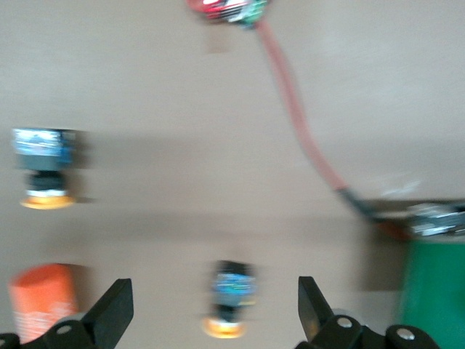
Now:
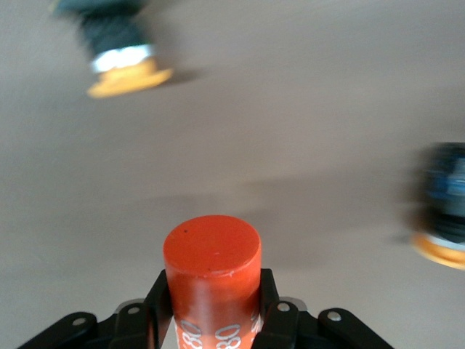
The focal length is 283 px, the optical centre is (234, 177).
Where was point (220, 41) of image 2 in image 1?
[100, 189]
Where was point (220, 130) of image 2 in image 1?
[94, 231]
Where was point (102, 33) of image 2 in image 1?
[35, 181]
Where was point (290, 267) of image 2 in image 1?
[129, 325]
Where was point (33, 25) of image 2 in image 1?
[6, 164]
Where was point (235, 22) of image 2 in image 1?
[108, 183]
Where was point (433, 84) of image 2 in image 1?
[208, 229]
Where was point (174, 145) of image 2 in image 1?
[66, 235]
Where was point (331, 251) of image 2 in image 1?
[156, 317]
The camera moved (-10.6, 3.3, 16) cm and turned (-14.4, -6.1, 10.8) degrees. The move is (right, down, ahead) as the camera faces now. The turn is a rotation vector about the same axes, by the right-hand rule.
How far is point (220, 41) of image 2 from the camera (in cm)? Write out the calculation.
Same point in image 1: (100, 189)
Lens distortion: small
Corrected for the turn = (100, 189) rotated by (14.4, 6.1, -10.8) degrees = (132, 140)
Parallax in y = 140 - 41 = 99 px
Pixels from centre = 140 - 177 = -37 px
Depth = (focal length * move down - pixels from centre * move ahead) / parallax = (283 * 3.3 - (-37) * 16) / 99 = (933.9 - (-592)) / 99 = 1525.9 / 99 = 15.4 cm
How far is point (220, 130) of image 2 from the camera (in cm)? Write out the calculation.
Same point in image 1: (94, 231)
Lens distortion: small
Corrected for the turn = (94, 231) rotated by (14.4, 6.1, -10.8) degrees = (138, 180)
Parallax in x = 138 - 220 = -82 px
Pixels from centre = 138 - 234 = -96 px
Depth = (focal length * move right - pixels from centre * move ahead) / parallax = (283 * (-10.6) - (-96) * 16) / (-82) = (-2999.8 - (-1536)) / (-82) = -1463.8 / (-82) = 17.9 cm
